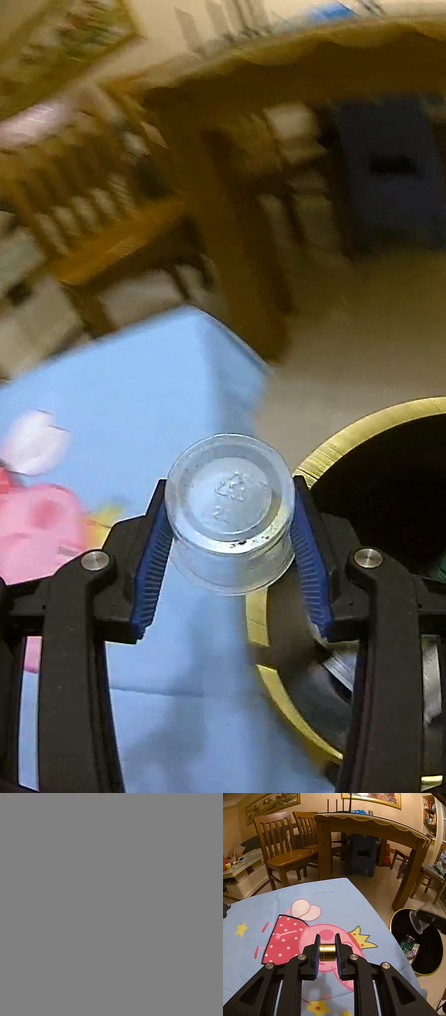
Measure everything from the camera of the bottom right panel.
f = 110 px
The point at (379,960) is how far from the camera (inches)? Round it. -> 6 in
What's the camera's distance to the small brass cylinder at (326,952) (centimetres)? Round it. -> 9 cm
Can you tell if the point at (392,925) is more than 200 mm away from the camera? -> yes
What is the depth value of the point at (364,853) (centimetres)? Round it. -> 125 cm
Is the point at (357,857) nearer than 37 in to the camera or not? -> no
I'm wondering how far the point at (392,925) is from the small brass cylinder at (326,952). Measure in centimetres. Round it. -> 29 cm
